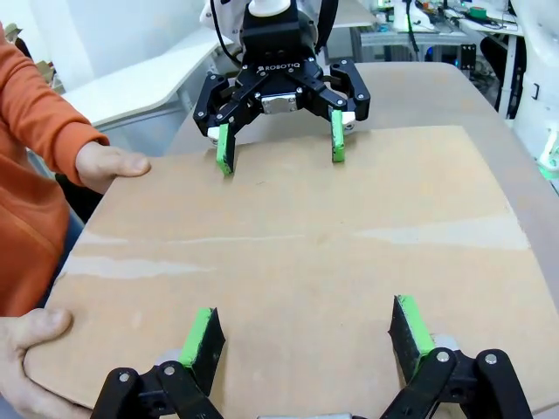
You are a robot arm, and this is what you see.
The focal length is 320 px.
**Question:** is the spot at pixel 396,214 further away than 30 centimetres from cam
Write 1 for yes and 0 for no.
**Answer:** 0

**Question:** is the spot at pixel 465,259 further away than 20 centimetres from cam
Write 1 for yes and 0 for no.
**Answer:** 0

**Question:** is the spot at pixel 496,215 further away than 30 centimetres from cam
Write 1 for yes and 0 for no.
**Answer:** 0

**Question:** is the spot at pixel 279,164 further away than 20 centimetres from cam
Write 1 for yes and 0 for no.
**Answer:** 1

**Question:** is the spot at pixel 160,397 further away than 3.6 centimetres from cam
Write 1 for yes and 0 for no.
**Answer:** 1

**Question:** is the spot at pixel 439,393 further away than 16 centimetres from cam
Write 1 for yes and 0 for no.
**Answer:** 0

